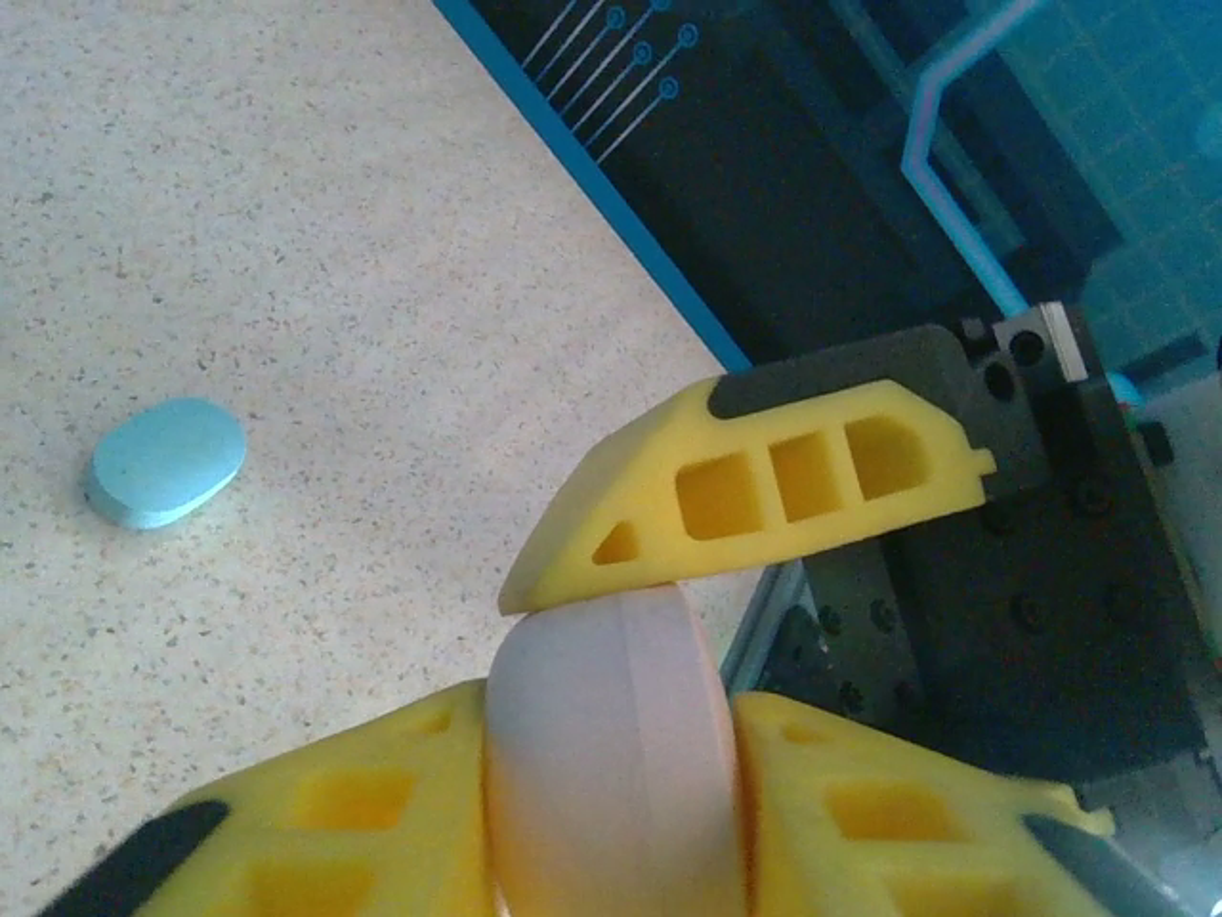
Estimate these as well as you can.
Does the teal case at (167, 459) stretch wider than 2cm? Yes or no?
yes

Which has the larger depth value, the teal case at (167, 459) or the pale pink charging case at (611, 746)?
the teal case

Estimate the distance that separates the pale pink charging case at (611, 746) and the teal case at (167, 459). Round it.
about 0.28m

